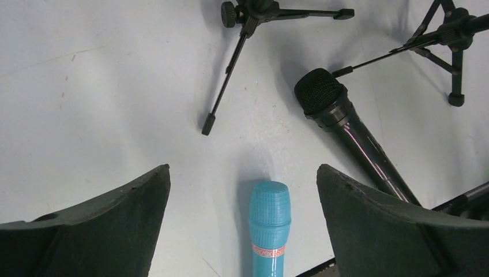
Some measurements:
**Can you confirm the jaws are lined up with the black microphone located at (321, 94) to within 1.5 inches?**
no

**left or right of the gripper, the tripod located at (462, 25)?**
right

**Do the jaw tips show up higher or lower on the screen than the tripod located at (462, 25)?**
lower

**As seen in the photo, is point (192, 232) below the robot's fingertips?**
yes

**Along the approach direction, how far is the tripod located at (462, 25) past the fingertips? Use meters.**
0.160 meters

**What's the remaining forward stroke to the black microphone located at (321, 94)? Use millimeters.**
109 millimeters

